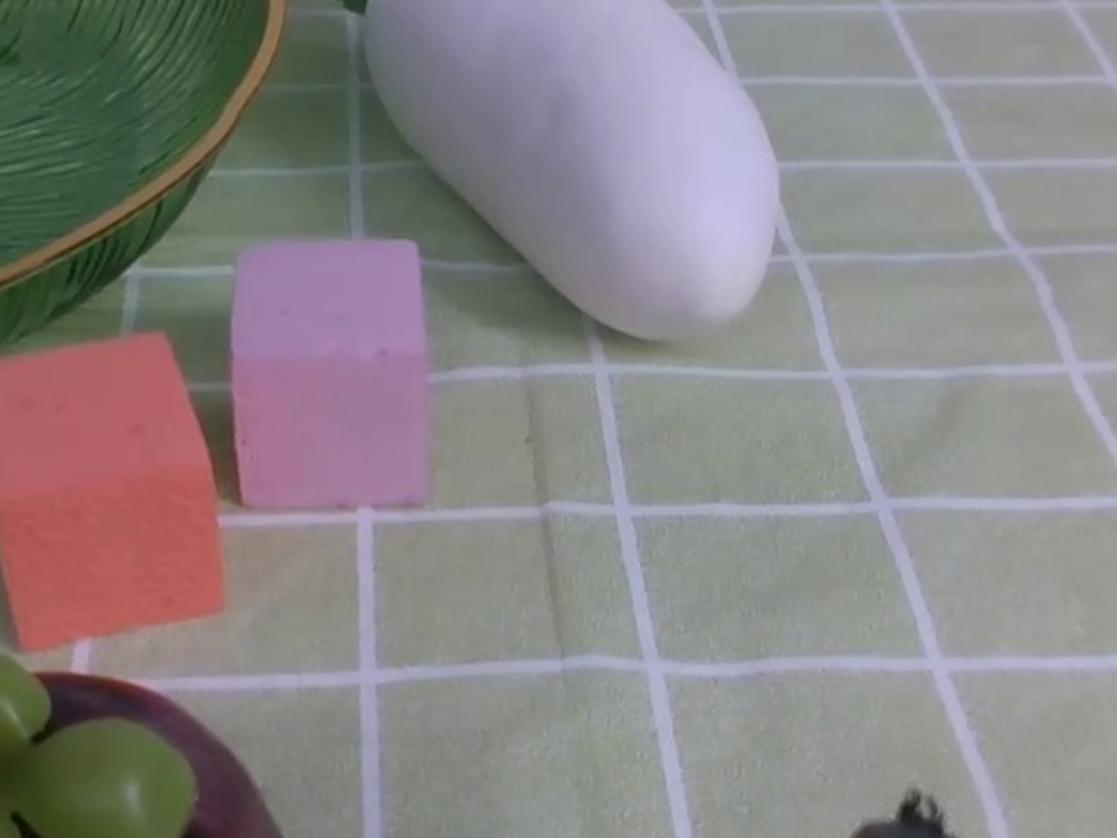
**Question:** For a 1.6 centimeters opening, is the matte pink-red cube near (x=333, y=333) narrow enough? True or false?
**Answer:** False

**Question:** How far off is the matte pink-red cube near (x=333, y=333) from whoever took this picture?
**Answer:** 29.5 centimeters

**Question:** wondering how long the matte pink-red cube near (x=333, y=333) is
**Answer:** 4.7 centimeters

